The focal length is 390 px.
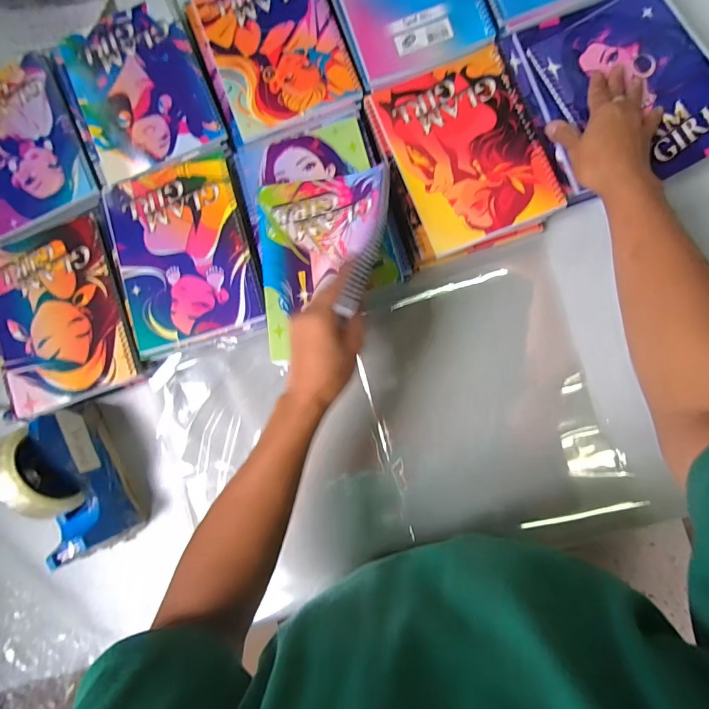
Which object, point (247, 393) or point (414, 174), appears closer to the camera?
point (414, 174)

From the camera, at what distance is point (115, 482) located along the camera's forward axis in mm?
455

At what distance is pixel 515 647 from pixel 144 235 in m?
0.49

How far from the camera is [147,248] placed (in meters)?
0.44

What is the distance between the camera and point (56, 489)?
407 millimetres

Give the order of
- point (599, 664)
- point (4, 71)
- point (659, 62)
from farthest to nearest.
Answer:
point (4, 71)
point (659, 62)
point (599, 664)

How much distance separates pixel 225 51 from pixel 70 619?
69.3 cm

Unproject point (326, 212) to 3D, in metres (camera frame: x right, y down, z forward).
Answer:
(-0.031, -0.157, 0.430)

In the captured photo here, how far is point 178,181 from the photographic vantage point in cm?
44.5

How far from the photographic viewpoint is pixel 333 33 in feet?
1.45

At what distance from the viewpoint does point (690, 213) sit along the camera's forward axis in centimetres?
44.8

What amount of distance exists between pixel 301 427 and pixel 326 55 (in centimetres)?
41.9

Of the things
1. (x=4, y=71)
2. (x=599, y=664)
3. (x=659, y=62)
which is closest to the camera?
(x=599, y=664)

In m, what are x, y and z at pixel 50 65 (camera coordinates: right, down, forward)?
(-0.362, -0.345, 0.466)

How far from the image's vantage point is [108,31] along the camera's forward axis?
1.522ft

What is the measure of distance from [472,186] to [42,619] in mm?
698

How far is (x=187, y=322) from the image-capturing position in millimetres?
436

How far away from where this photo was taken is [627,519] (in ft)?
1.38

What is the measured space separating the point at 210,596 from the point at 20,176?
0.51 m

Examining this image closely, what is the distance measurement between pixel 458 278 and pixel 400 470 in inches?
9.34

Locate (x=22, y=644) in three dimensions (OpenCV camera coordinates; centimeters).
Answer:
(-37.9, 33.1, 45.3)

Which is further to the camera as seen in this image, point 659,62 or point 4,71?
point 4,71
